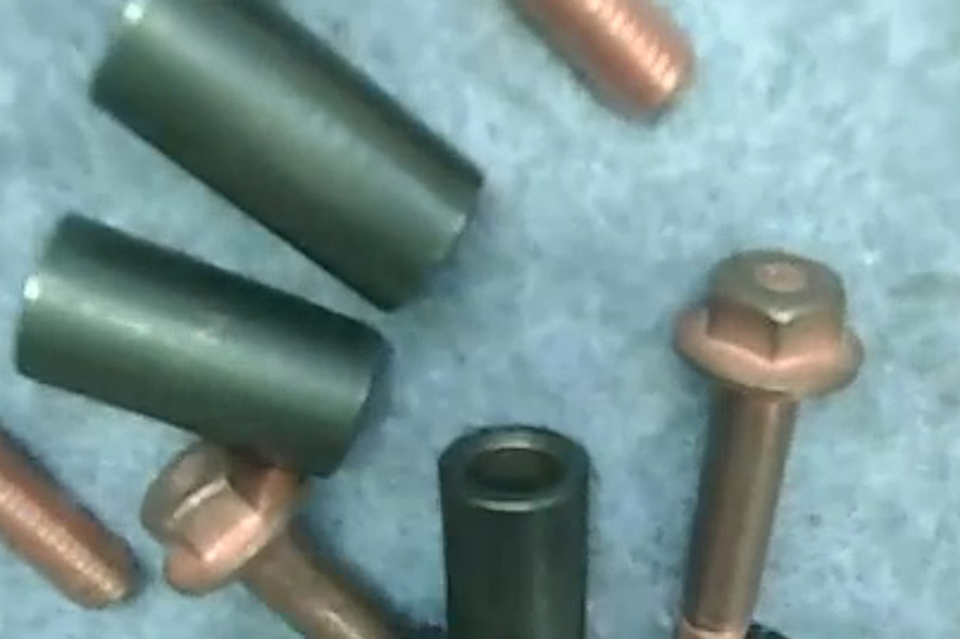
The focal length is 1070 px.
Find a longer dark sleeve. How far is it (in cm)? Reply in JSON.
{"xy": [287, 122], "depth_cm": 9.7}
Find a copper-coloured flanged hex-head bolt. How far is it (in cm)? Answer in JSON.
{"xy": [746, 497], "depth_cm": 12.6}
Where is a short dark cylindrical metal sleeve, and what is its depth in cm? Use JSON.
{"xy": [515, 573], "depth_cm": 12.3}
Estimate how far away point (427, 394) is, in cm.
12.7
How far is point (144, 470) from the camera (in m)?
0.130
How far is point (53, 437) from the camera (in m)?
0.127
